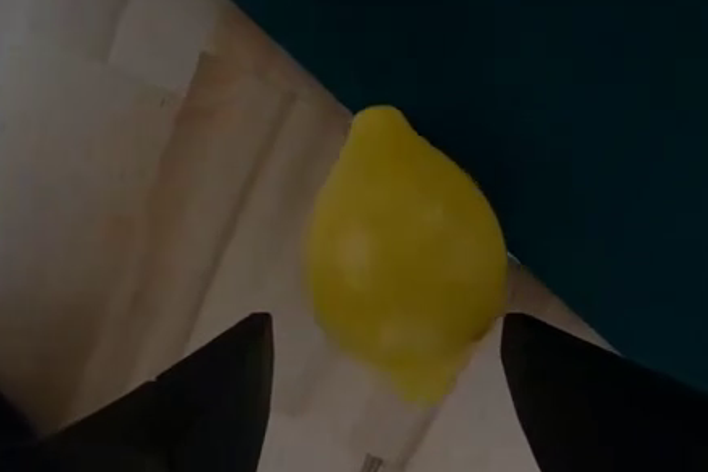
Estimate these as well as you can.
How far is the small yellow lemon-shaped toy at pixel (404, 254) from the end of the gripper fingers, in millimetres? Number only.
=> 19
